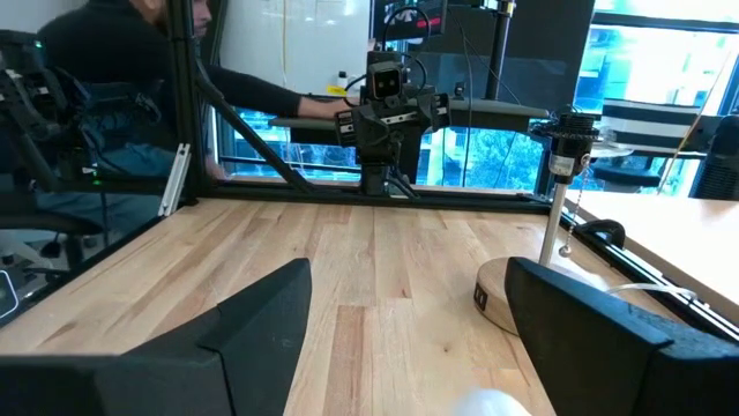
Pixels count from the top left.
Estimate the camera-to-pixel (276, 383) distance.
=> Somewhere near 8.1 cm.
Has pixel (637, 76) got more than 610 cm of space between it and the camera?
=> No.
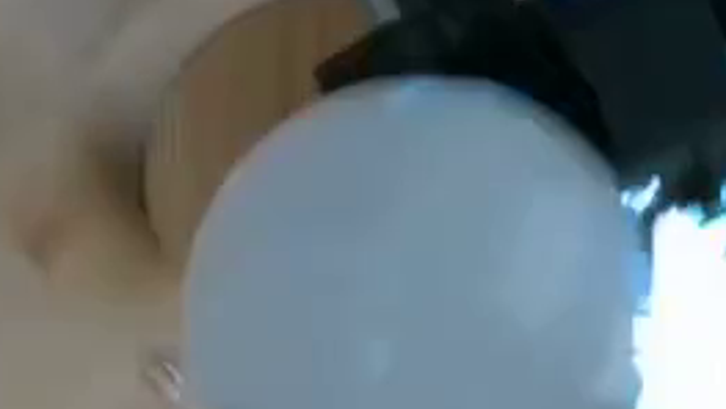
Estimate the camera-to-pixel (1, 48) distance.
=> Somewhere near 34.5 cm.
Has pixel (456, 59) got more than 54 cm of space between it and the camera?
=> No.
